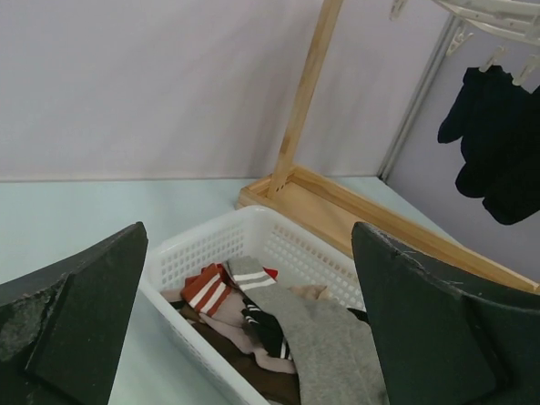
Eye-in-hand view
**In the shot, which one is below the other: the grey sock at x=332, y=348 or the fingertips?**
the grey sock at x=332, y=348

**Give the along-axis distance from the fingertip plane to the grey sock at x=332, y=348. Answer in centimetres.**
4.3

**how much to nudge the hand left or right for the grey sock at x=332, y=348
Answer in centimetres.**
10.1 to the right

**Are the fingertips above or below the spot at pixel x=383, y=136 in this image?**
below

